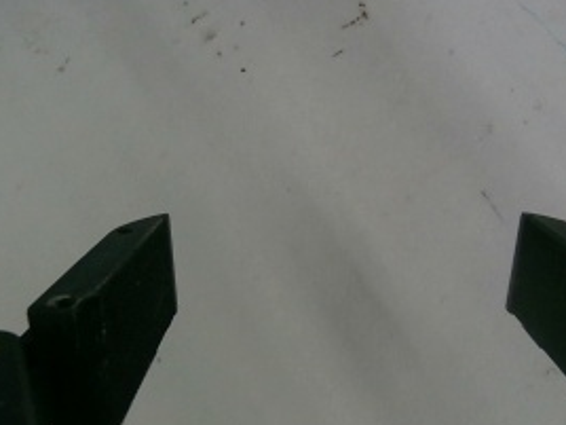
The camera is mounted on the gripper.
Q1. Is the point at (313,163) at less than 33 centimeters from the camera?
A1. Yes

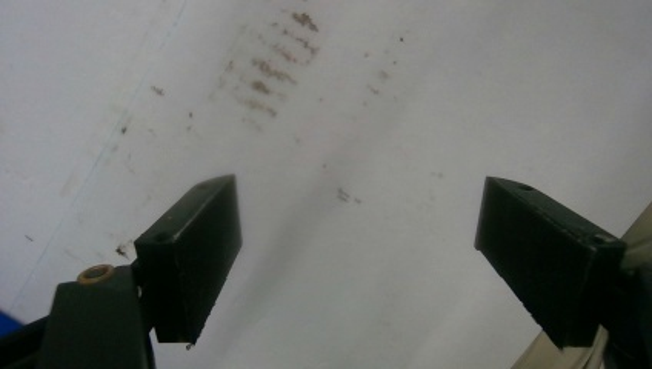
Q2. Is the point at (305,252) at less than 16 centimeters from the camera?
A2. No

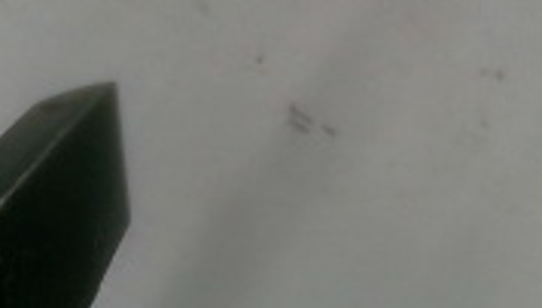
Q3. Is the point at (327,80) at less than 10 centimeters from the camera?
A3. No

